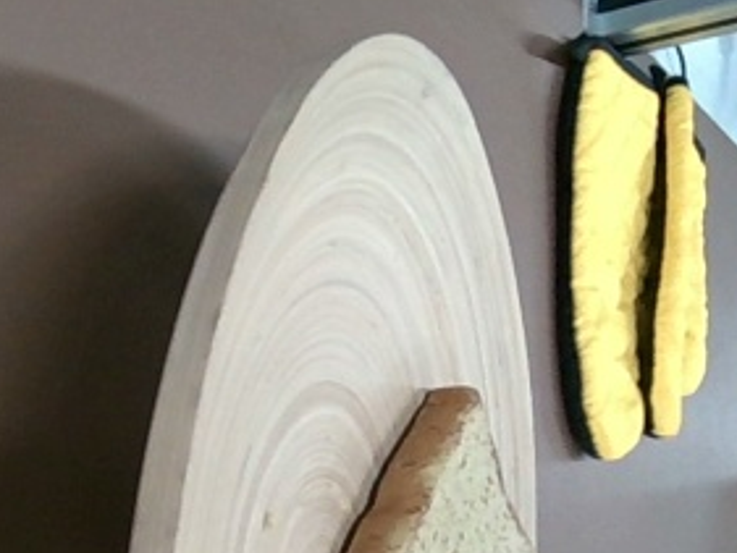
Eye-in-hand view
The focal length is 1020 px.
Can you tell how far the plate at 326,360 is from the camera? Use a full sentence.
The picture puts the plate at 326,360 at a depth of 0.268 m.
Is the camera more than 0.14 m away from the point at 35,428?
yes
Tell me the distance between the plate at 326,360 and the point at 161,121. Use a full sentence.
Going straight from the plate at 326,360 to the point at 161,121 covers 0.095 m.
I'd like to know which is nearer the camera: the point at 536,148 or the point at 250,210. Use a full sentence.
Of the point at 536,148 and the point at 250,210, the camera is closer to the point at 250,210.
How far back from the point at 224,216 is the point at 161,121 along the optical axis? Use a full sentence.
Taking the point at 224,216 as the reference, the point at 161,121 is farther away by 0.130 m.
Compute the depth of the point at 266,247 in camera coordinates. Use a full sentence.
The camera is separated from the point at 266,247 by 0.220 m.
What's the distance to the point at 208,501 from the camera position? Use a full sentence.
The range from the camera to the point at 208,501 is 0.202 m.
